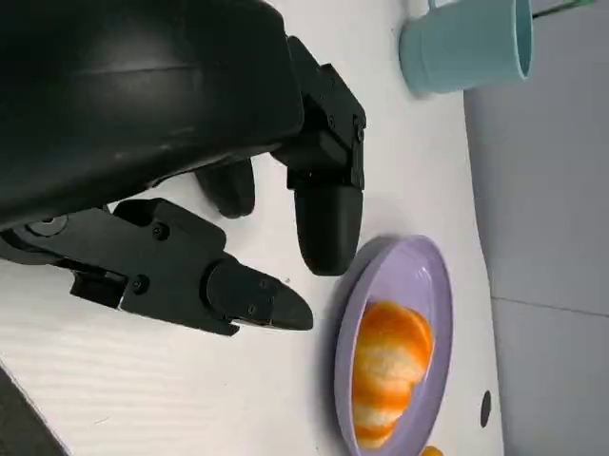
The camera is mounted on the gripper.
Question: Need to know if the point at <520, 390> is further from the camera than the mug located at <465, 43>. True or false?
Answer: True

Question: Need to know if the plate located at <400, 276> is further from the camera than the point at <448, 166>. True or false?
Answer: False

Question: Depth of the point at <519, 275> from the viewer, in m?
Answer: 0.53m

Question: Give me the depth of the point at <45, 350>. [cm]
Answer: 13cm

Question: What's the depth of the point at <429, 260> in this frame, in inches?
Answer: 14in

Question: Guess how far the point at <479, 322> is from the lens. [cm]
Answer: 53cm

